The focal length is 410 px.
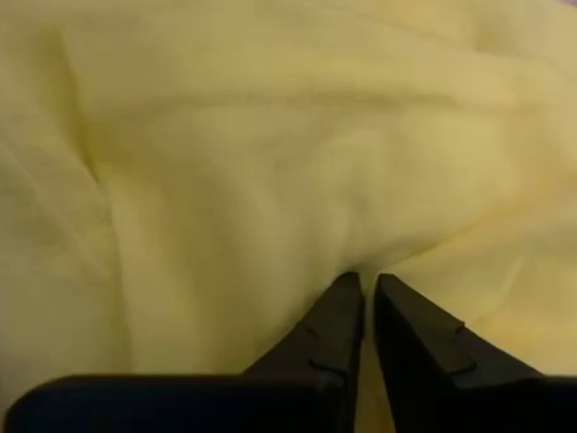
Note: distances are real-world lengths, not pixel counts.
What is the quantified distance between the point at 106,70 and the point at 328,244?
0.238 ft

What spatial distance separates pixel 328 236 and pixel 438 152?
0.04 meters

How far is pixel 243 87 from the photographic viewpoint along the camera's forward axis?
0.11m

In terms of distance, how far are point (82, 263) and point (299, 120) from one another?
0.214ft

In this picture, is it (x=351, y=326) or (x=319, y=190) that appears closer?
(x=351, y=326)

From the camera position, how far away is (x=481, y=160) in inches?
4.86

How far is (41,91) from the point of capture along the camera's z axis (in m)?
0.11

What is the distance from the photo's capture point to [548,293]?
0.12m

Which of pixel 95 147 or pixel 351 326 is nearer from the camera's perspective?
pixel 351 326

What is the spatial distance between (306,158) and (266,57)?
30mm

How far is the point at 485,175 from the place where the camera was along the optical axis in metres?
0.12

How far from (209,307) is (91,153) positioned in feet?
0.16

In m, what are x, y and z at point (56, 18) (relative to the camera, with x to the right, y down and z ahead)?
(-0.058, -0.050, 0.111)

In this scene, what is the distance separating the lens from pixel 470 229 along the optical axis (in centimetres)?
12.1

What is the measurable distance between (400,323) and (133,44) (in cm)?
9.6

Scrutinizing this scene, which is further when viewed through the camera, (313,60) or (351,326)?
(313,60)

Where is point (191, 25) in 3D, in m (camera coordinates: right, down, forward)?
(-0.025, -0.051, 0.113)

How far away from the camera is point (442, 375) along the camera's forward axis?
0.06 m

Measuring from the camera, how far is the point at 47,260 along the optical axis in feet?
0.34

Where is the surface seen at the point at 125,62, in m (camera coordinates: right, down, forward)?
(-0.041, -0.039, 0.111)

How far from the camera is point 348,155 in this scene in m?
0.11
